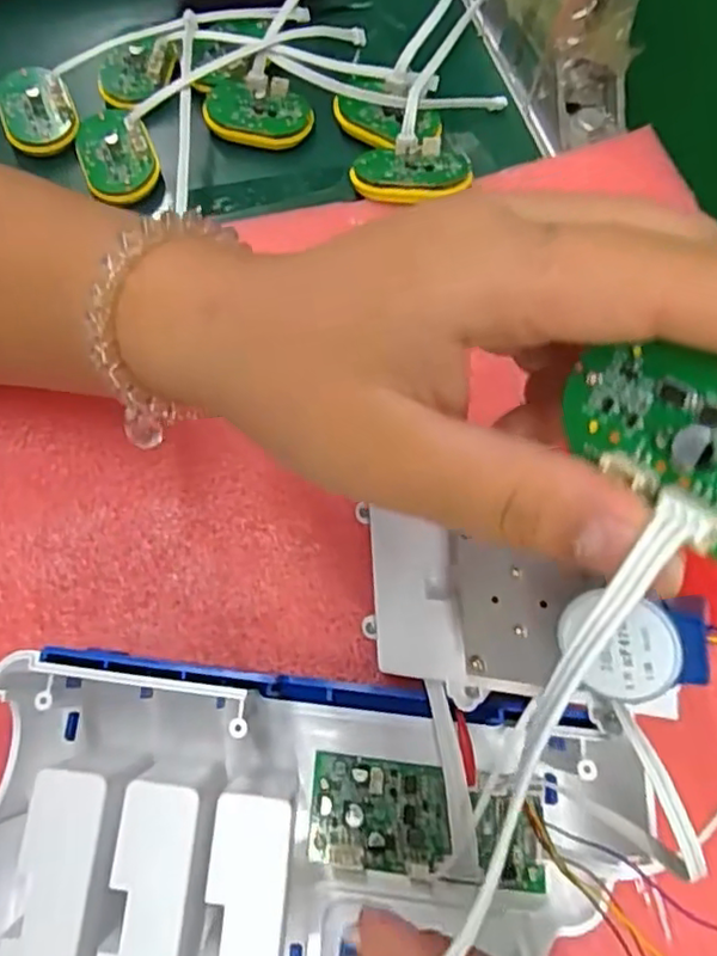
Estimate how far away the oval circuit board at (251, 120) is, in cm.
35.3
